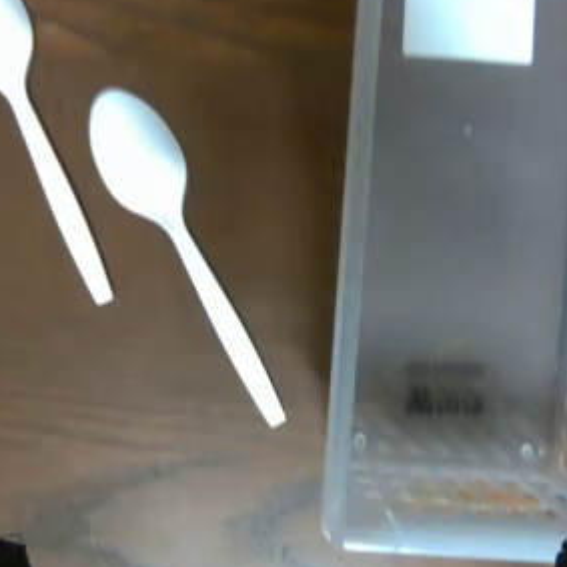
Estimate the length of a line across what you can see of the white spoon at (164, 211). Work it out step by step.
True span ≈ 16.9 cm
Endpoints: (105, 91), (272, 426)
Span in the image = √((272 - 105)² + (426 - 91)²) = 374 px
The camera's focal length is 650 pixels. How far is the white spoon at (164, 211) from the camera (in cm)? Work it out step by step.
Distance from the camera = focal length · true span / span in the image = 650 · 16.9 / 374 = 29.4 cm
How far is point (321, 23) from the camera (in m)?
0.296
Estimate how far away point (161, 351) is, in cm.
29.7
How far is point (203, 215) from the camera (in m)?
0.296
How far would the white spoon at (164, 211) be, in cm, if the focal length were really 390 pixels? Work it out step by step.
Distance from the camera = focal length · true span / span in the image = 390 · 16.9 / 374 = 17.6 cm
